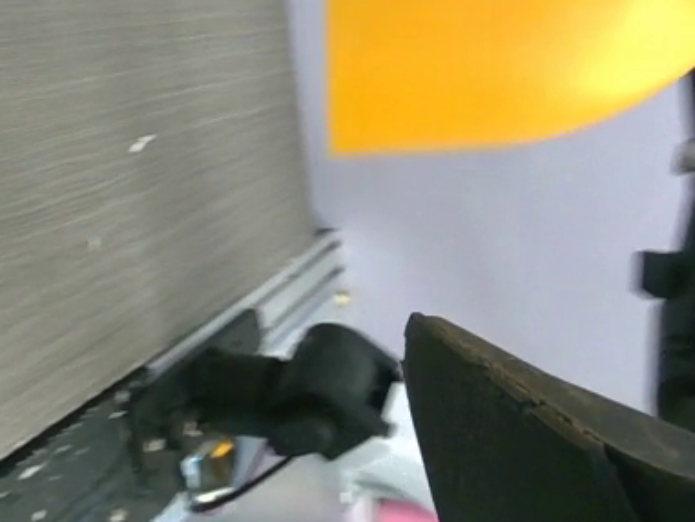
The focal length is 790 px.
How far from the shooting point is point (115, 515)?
517mm

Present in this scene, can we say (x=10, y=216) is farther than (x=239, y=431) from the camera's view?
No

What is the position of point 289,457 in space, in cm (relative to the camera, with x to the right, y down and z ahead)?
(-4.4, 14.0, 57.2)

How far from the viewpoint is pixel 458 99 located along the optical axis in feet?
0.660

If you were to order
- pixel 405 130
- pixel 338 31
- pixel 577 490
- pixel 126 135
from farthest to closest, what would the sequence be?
pixel 126 135 → pixel 405 130 → pixel 338 31 → pixel 577 490

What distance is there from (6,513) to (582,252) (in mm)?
577

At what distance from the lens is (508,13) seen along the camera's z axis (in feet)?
0.626

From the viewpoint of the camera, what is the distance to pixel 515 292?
2.741 feet

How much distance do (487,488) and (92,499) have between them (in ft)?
1.441

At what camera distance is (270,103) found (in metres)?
0.745

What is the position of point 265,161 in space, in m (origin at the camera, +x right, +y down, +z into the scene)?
(-0.078, -0.093, 0.734)

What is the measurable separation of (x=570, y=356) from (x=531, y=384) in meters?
0.757

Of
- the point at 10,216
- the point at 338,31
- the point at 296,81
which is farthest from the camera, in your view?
the point at 296,81

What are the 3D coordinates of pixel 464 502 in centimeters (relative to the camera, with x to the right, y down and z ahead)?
(1.6, 3.6, 12.4)

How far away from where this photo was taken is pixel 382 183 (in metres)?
0.842

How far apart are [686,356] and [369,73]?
0.987ft

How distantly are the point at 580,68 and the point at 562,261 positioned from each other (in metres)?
0.630

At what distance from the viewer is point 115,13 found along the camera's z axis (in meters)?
0.515

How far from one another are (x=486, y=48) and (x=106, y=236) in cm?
37.2

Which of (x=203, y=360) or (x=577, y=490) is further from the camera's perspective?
(x=203, y=360)

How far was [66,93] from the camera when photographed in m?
0.468

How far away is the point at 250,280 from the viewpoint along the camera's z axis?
700 mm

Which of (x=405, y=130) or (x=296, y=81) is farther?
(x=296, y=81)
